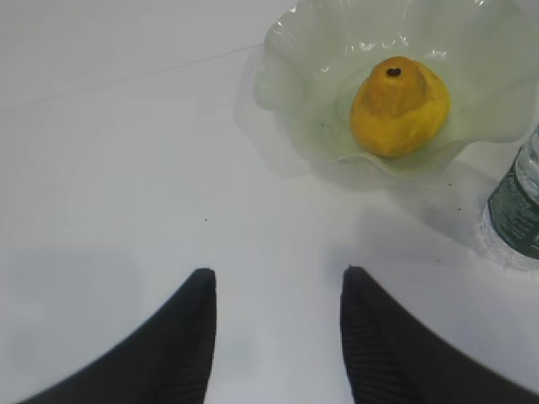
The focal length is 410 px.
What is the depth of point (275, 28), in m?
0.366
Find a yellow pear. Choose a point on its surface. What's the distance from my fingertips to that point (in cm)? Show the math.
Where the fingertips would meet: pixel (277, 297), depth ≈ 12.0 cm
Yellow pear: pixel (401, 107), depth ≈ 28.9 cm
Forward = object depth − fingertip depth = 28.9 − 12.0 = 16.9 cm
Right of the fingertips ≈ 8.9 cm
Down from the fingertips ≈ -8.8 cm
Distance = √(forward² + right² + down²) = √(16.9² + 8.9² + (-8.8)²) = 21.0 cm
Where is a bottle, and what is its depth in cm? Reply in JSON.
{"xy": [509, 226], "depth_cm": 25.2}
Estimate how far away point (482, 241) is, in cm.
29.6
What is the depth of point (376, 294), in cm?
10.0
